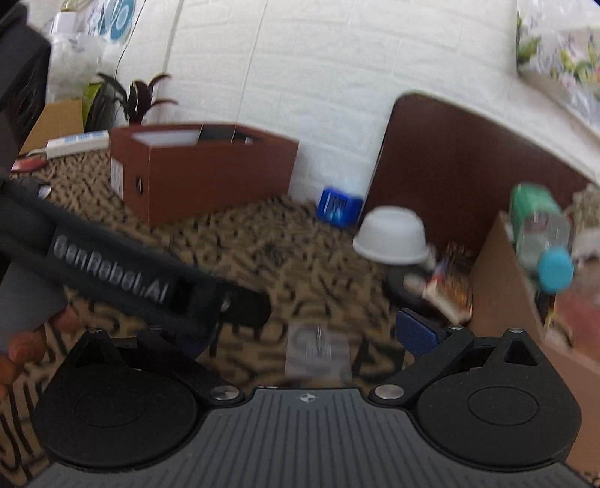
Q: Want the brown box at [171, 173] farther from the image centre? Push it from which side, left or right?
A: right
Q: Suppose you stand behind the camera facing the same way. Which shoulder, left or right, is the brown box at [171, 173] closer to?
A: left
